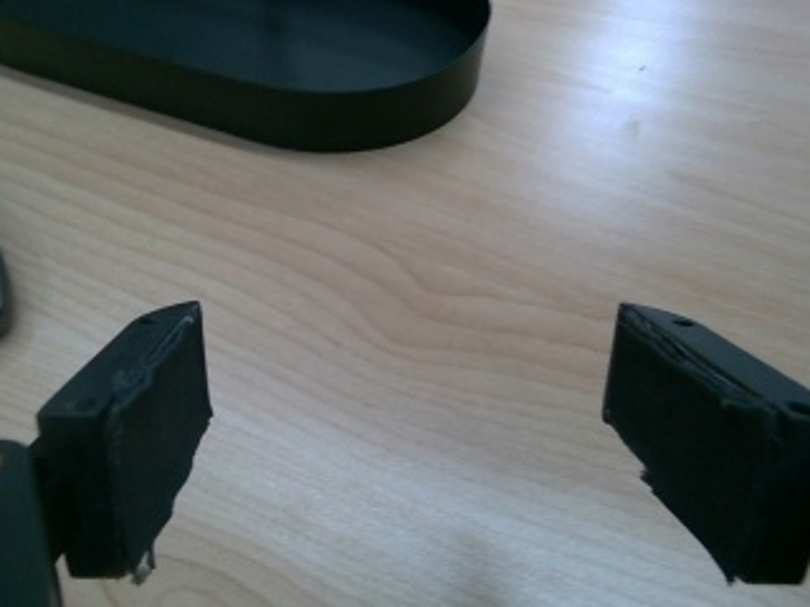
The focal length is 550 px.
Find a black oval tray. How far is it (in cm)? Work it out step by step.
Pixel: (305, 74)
Edges: (46, 75), (477, 75)
Span in pixels = 477 - 46 = 431 px
True span: about 20.8 cm
Depth = focal length * true span / span in pixels = 550 * 20.8 / 431 = 26.5 cm
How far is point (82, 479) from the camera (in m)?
0.064
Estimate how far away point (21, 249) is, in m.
0.205
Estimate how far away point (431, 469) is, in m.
0.157
